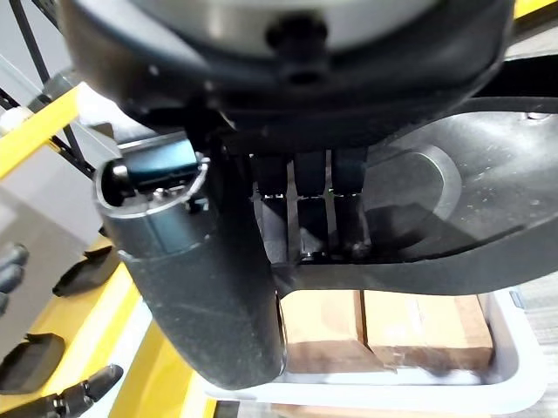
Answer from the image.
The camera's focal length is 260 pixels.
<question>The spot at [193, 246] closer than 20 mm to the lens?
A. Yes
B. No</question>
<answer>B</answer>
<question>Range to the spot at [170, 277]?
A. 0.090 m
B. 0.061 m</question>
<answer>B</answer>
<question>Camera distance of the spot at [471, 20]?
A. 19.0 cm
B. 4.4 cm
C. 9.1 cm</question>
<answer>B</answer>
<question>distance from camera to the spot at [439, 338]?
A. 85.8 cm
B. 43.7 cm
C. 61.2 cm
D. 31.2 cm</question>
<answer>B</answer>
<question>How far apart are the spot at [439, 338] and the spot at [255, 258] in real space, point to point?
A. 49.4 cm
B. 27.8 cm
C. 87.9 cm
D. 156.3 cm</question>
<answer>A</answer>
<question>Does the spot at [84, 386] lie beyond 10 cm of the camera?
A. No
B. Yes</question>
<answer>B</answer>
